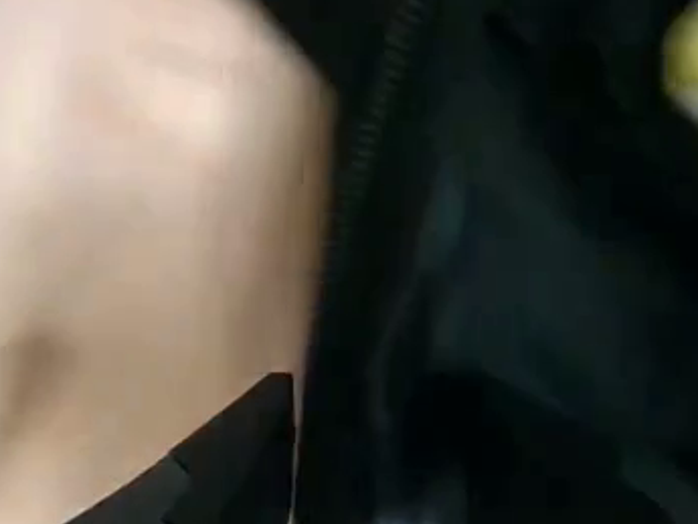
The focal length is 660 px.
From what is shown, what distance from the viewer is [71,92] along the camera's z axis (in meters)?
0.127

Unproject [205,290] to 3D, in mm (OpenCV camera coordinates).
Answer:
(-30, 6, 136)

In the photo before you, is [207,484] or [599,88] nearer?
[207,484]

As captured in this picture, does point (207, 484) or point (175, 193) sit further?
point (175, 193)

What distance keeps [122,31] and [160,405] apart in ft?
0.249

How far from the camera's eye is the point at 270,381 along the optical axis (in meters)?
0.098

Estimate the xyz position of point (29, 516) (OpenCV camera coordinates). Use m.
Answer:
(-0.064, 0.051, 0.126)

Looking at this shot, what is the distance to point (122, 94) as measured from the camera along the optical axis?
13.0 cm

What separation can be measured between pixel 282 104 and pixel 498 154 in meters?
0.046

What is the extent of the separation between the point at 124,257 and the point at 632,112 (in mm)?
108

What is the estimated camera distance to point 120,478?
0.430ft

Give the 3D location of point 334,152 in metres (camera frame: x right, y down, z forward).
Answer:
(-0.003, -0.024, 0.144)

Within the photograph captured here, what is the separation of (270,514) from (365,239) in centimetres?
5.7

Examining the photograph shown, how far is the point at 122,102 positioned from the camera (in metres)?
0.130

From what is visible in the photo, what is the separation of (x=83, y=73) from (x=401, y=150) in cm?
6.4

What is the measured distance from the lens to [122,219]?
5.12 inches

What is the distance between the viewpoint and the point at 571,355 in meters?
0.143

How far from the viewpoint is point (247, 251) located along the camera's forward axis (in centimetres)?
13.8

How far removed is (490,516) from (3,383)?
95mm

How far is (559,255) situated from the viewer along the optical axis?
143 millimetres
